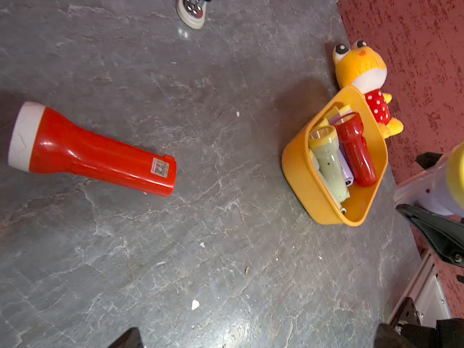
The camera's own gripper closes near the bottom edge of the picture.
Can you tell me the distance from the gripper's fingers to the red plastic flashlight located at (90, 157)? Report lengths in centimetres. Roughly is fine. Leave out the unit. 18
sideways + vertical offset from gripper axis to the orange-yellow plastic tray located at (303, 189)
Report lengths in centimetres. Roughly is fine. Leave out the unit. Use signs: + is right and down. 7, 5
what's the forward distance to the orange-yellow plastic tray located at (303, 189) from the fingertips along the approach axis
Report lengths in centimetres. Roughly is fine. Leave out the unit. 26
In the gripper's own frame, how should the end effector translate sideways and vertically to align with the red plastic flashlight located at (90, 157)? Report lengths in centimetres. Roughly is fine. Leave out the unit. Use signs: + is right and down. -13, -4
